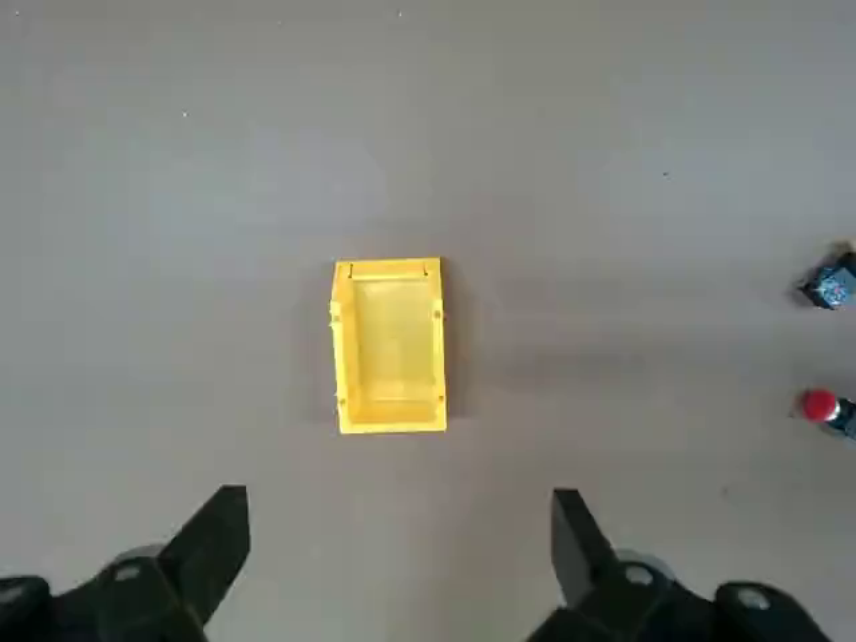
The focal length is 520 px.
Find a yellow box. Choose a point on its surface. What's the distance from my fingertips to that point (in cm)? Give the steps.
Where the fingertips would meet: pixel (402, 496), depth ≈ 15.6 cm
Yellow box: pixel (387, 345), depth ≈ 60.7 cm
Ahead = object depth - fingertip depth = 60.7 - 15.6 = 45.1 cm
Right of the fingertips ≈ -4.2 cm
Down from the fingertips ≈ -3.0 cm
Straight-line distance = √(ahead² + right² + down²) = √(45.1² + (-4.2)² + (-3.0)²) = 45.4 cm
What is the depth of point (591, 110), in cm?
55.9
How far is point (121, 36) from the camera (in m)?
0.548
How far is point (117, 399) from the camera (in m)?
0.622
